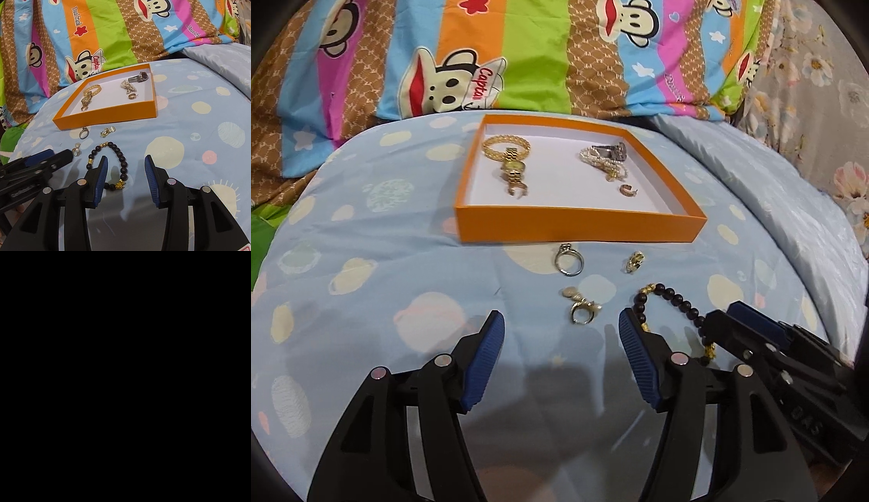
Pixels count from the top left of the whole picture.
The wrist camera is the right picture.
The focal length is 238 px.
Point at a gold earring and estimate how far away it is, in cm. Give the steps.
Pixel: (634, 262)
Edges: (628, 273), (640, 251)
Apparent size = sqrt((640 - 628)^2 + (273 - 251)^2) = 25 px
Real size ≈ 1.9 cm
Depth = focal length * real size / apparent size = 238 * 1.9 / 25 = 18.1 cm
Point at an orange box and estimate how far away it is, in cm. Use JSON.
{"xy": [579, 228], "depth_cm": 16.9}
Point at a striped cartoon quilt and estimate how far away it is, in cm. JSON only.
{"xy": [521, 58], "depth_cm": 35.6}
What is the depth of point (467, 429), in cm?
8.6
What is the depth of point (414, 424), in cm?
8.0
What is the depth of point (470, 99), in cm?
37.1
